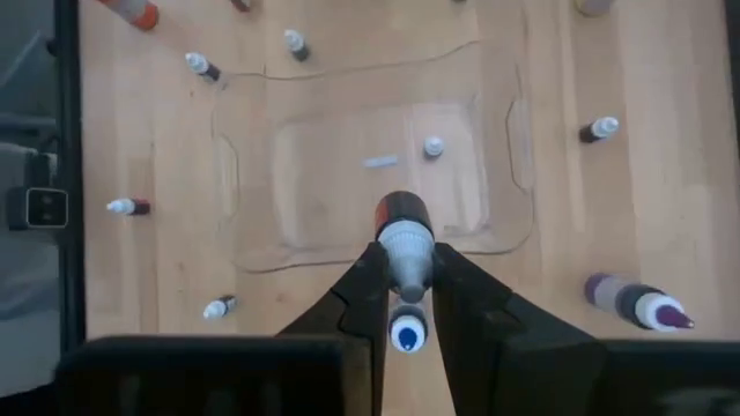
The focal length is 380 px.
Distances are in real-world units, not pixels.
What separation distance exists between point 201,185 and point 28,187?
0.576 feet

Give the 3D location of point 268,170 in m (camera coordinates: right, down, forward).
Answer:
(-0.114, -0.042, 0.418)

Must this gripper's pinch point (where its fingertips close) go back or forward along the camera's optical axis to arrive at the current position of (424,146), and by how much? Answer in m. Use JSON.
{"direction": "forward", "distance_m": 0.268}

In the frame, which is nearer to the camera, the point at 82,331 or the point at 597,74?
the point at 597,74

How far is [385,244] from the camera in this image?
0.349ft

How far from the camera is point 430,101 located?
0.404 metres

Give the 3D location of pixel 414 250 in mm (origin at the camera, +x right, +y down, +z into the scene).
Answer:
(12, 11, 101)

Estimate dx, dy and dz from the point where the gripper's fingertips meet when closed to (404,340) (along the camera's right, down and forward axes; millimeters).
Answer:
(16, 89, 196)

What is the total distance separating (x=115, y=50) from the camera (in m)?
0.441

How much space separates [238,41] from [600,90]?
15.67 inches

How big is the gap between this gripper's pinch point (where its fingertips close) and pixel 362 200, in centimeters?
29.9

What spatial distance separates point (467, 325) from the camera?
2.83 inches

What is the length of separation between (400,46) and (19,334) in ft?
1.794

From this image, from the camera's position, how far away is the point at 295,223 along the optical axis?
41.2cm

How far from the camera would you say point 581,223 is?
15.09 inches

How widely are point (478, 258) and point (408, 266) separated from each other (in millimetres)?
313

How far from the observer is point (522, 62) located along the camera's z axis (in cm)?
39.6

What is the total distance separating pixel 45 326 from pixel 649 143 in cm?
69.2

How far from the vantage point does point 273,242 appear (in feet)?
1.358

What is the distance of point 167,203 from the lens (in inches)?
16.83

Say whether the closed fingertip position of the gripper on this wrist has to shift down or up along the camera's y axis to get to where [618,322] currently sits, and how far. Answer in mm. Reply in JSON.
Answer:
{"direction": "down", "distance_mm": 97}

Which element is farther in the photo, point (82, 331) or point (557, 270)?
point (82, 331)

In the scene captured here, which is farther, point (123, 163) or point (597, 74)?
point (123, 163)

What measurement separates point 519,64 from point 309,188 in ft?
0.858

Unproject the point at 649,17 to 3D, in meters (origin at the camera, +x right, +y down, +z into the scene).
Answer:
(0.288, -0.197, 0.384)
